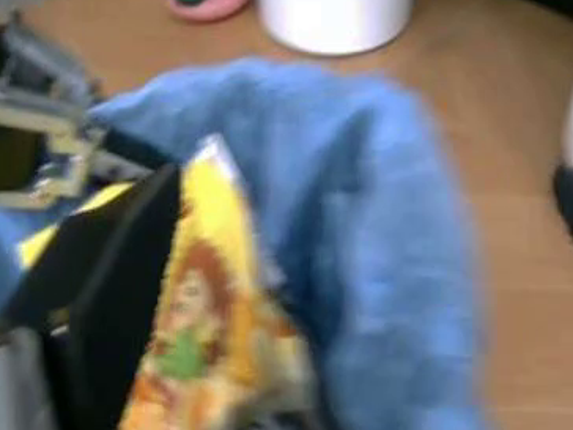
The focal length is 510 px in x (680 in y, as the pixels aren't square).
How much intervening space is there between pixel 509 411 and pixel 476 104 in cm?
48.6

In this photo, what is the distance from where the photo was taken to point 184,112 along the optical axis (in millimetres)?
265

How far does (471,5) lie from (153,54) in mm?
735

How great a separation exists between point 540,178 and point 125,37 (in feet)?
2.97

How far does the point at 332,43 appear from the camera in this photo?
103.6cm

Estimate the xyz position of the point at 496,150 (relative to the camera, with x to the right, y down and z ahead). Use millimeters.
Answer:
(360, -83, 843)

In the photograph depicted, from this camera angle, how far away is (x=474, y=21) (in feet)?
3.66

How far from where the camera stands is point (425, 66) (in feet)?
3.33

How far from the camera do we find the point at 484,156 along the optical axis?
838 mm

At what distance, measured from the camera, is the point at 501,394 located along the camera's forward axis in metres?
0.59

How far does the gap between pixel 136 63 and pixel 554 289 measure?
86.8 cm

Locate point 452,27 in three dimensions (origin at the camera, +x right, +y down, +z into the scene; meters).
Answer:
(0.373, -0.314, 1.101)

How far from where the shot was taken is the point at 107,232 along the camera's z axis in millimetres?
94

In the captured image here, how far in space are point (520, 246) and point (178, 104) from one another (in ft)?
1.98

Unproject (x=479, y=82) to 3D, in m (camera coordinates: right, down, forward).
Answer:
(0.379, -0.195, 0.966)

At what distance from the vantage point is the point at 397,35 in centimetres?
108.7

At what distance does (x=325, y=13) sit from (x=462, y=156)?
1.167 ft

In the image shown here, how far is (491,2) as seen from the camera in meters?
1.16
